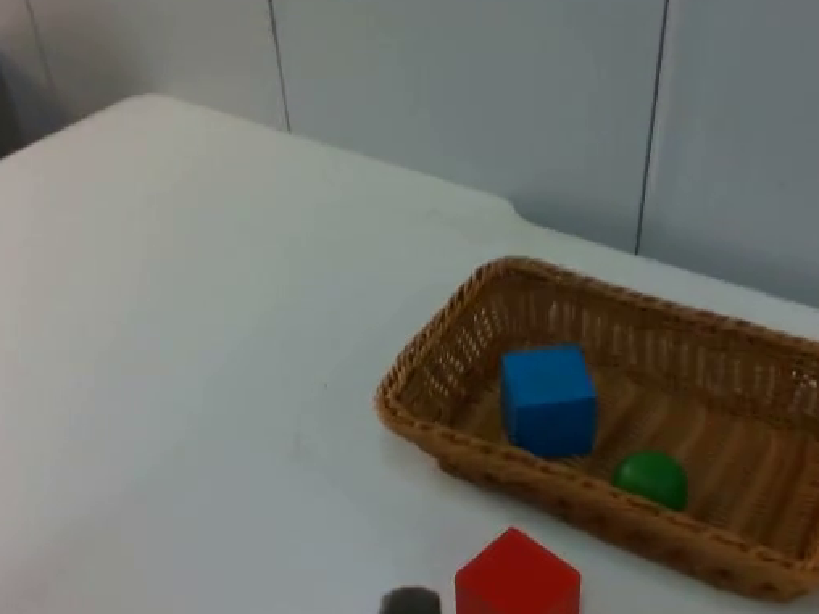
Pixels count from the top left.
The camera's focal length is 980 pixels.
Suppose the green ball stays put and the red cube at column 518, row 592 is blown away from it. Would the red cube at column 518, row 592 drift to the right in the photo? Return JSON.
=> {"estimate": "no"}
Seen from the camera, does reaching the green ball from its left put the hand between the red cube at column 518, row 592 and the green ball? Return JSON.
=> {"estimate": "yes"}
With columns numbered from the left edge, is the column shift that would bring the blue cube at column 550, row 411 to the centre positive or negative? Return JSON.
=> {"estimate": "negative"}
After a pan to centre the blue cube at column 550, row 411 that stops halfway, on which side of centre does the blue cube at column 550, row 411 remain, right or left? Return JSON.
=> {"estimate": "right"}
